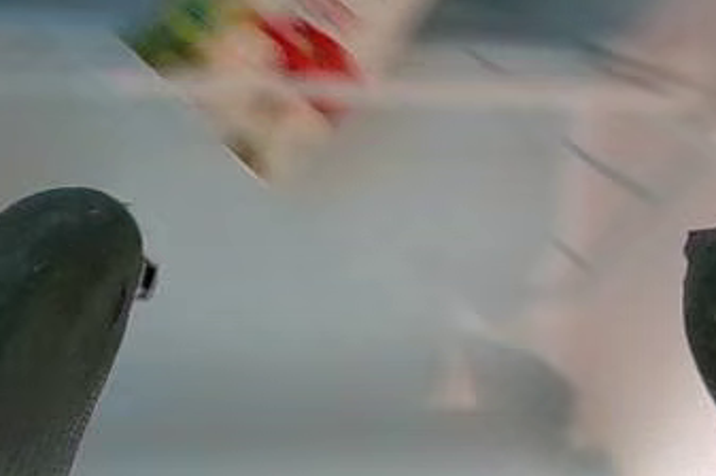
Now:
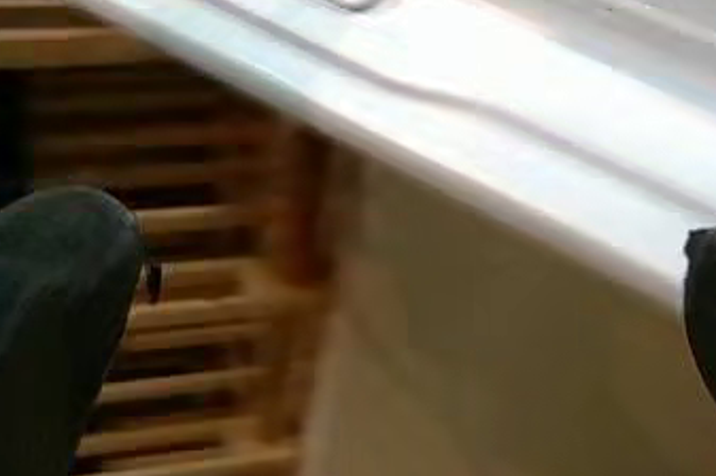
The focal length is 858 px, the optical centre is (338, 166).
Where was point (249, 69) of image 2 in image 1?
out of view
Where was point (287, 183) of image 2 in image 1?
out of view
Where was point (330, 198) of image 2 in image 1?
out of view
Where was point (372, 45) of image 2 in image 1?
out of view
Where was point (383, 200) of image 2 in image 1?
out of view
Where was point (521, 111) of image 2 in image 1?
out of view
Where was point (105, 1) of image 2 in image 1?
out of view
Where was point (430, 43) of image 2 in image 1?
out of view
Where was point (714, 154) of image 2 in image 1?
out of view
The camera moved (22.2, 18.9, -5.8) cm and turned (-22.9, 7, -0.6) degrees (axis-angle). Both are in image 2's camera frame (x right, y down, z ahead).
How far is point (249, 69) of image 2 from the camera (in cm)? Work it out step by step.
Same point in image 1: out of view, so can't triangulate
Depth by eye ≈ 23.0 cm
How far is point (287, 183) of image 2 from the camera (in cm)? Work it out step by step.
Same point in image 1: out of view, so can't triangulate
Depth by eye ≈ 46.6 cm
